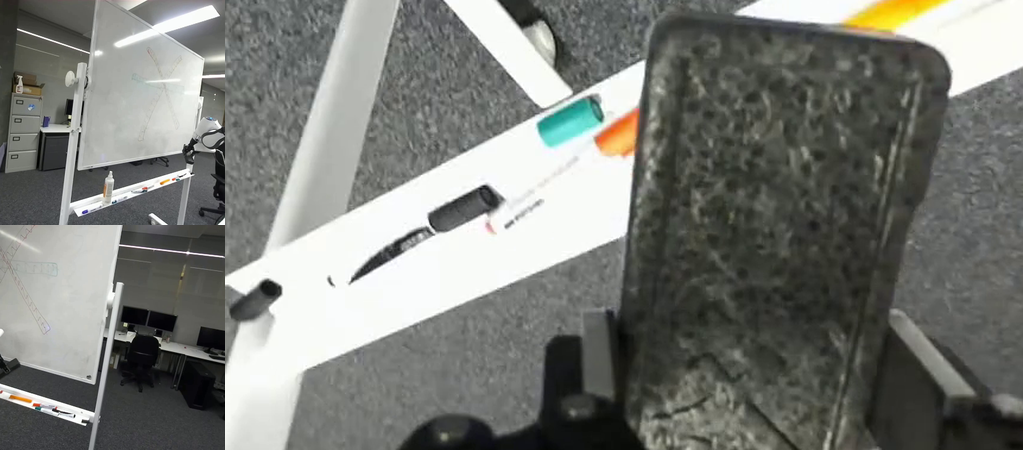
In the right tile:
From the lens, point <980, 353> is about 2.11 m away.
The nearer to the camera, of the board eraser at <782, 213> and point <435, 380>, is the board eraser at <782, 213>.
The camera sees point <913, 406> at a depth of 0.15 m.
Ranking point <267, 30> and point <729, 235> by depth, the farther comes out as point <267, 30>.
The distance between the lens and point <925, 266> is 1.84 m.
